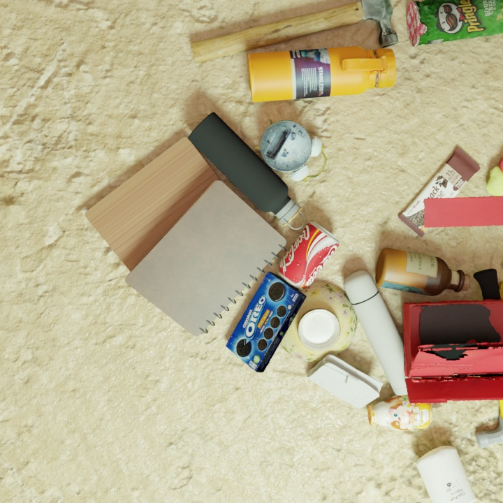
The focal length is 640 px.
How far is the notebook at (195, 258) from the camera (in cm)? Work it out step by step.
Edge pixels: (253, 209), (161, 310)
Real size across the view ≈ 22.5 cm
Apparent size = sqrt((253 - 161)^2 + (310 - 209)^2) = 137 px
Depth = focal length * real size / apparent size = 640 * 22.5 / 137 = 105.1 cm
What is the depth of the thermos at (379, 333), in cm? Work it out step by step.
Edge pixels: (350, 274), (407, 394)
Real size across the view ≈ 22.7 cm
Apparent size = sqrt((407 - 350)^2 + (394 - 274)^2) = 133 px
Depth = focal length * real size / apparent size = 640 * 22.7 / 133 = 109.2 cm
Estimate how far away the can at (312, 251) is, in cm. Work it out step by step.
Edge pixels: (325, 229), (288, 282)
Real size across the view ≈ 10.8 cm
Apparent size = sqrt((325 - 288)^2 + (282 - 229)^2) = 65 px
Depth = focal length * real size / apparent size = 640 * 10.8 / 65 = 106.3 cm
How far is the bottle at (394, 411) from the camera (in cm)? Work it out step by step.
Edge pixels: (368, 413), (420, 413)
Real size across the view ≈ 9.1 cm
Apparent size = 420 - 368 = 52 px
Depth = focal length * real size / apparent size = 640 * 9.1 / 52 = 112.0 cm
